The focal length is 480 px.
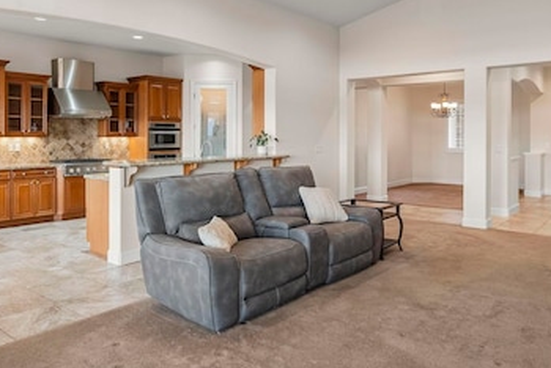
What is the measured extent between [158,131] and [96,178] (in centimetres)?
347

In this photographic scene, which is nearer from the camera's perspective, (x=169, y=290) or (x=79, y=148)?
(x=169, y=290)

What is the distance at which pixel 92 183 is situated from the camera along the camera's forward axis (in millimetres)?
5392

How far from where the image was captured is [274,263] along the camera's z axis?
12.2 ft

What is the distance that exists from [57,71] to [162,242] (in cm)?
506

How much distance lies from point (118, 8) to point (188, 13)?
3.30 ft

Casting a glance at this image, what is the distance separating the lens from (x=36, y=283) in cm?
439

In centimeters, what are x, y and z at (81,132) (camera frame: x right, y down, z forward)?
(-331, -89, 804)

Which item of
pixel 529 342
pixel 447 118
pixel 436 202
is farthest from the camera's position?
pixel 447 118

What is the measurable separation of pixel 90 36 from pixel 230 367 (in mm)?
6112

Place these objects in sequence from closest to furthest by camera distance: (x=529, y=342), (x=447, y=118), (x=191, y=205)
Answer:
(x=529, y=342) → (x=191, y=205) → (x=447, y=118)

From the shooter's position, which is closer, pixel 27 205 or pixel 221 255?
pixel 221 255

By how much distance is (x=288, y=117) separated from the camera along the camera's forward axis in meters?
7.31

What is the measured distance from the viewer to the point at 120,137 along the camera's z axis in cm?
855

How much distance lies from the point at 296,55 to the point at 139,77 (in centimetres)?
295

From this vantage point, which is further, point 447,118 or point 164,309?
point 447,118

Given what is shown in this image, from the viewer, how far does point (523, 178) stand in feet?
35.1

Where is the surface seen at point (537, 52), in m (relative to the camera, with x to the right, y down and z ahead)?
(3.44, -1.74, 6.23)

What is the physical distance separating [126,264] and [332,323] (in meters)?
2.41

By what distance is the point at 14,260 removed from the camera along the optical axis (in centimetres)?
516

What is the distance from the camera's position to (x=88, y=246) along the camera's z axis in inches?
225

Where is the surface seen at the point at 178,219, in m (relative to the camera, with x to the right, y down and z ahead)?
(-0.79, 0.27, 3.92)

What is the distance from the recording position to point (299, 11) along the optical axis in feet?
23.7
